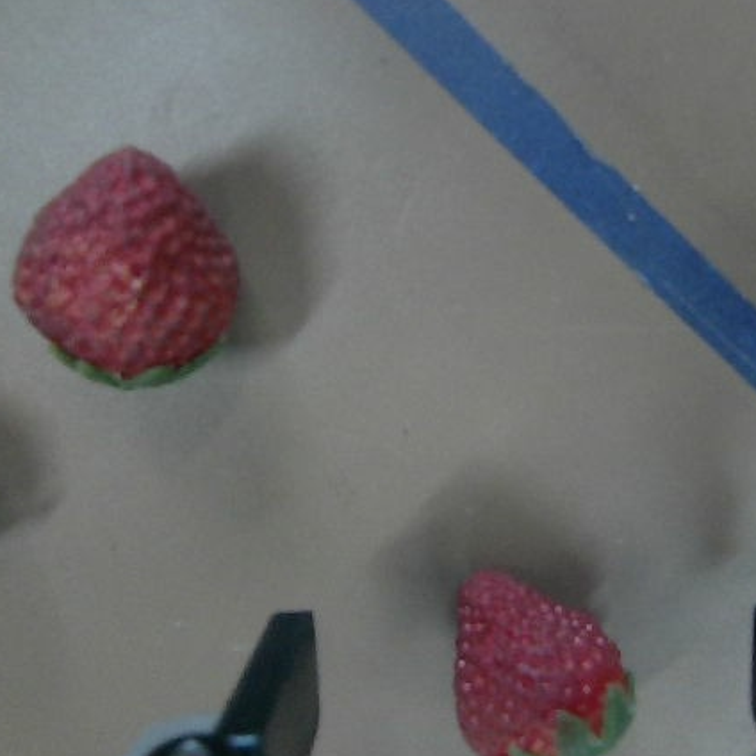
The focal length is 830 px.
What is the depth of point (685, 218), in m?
0.14
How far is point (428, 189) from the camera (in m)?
0.14
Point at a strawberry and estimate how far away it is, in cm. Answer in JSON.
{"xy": [542, 683], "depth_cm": 14.0}
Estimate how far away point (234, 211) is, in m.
0.14
